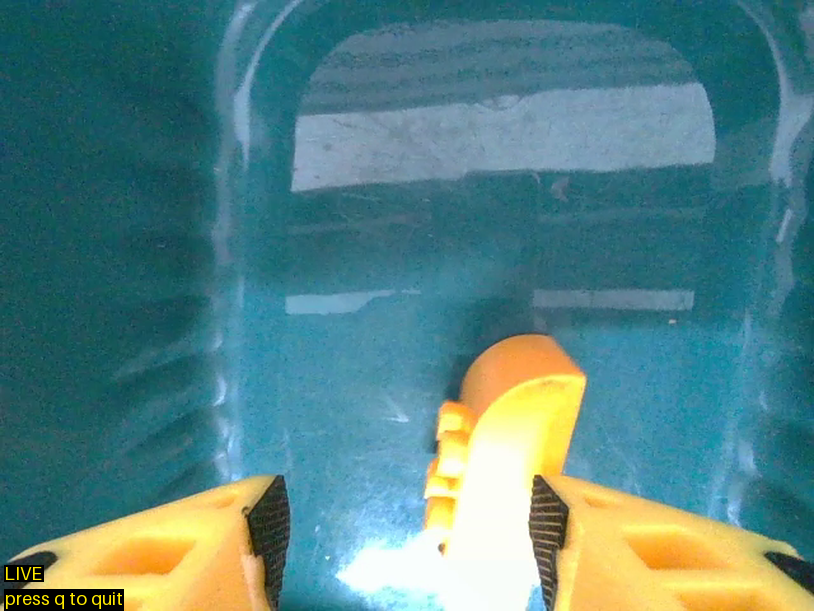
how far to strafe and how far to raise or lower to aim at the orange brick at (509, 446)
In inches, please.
0.8 inches right; 0.2 inches up.
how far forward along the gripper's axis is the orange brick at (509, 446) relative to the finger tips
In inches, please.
0.3 inches.
